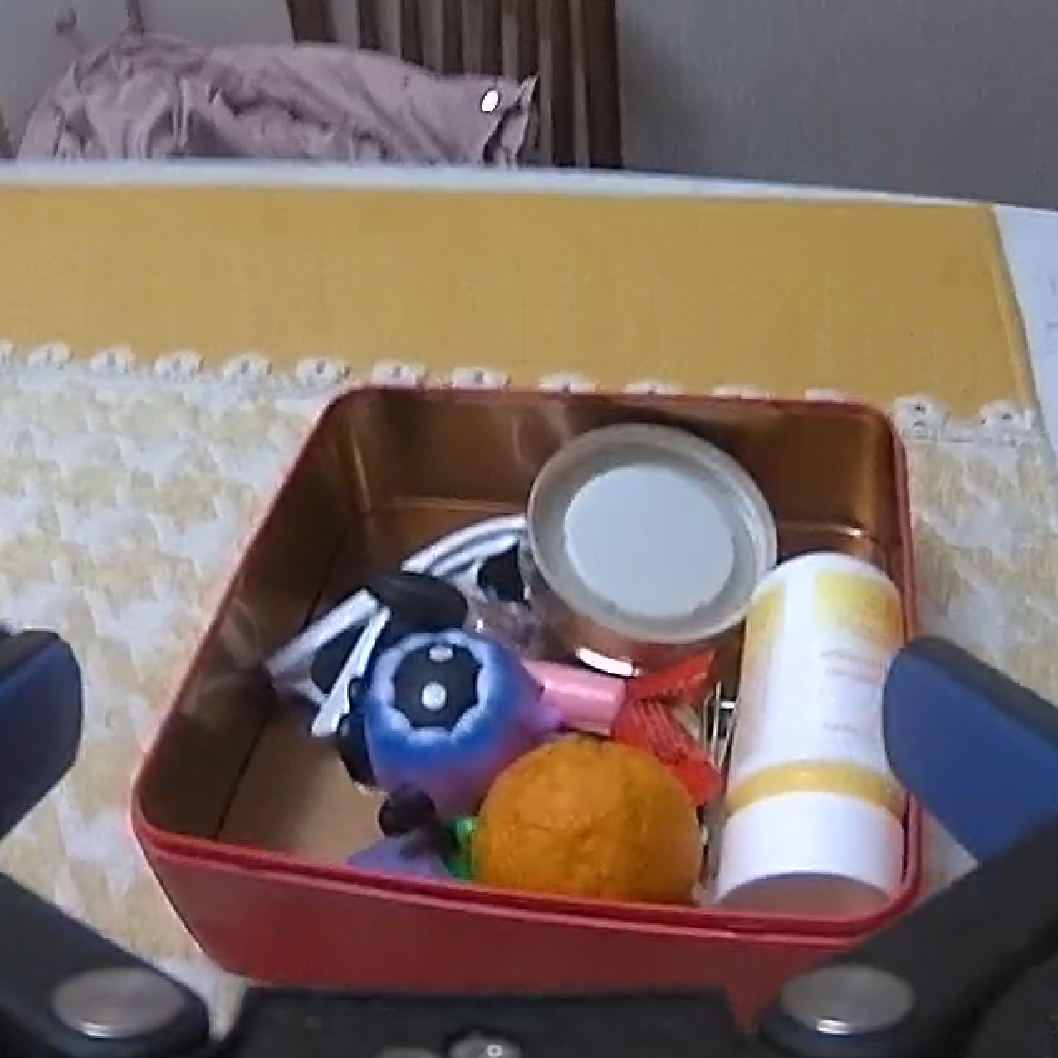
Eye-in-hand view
Give me the width of the round jar, please. approximately 7.6 centimetres
Depth estimate for the round jar, please. approximately 36.3 centimetres
How far away does the white-and-yellow bottle sit from the point where this was shot? approximately 28.0 centimetres
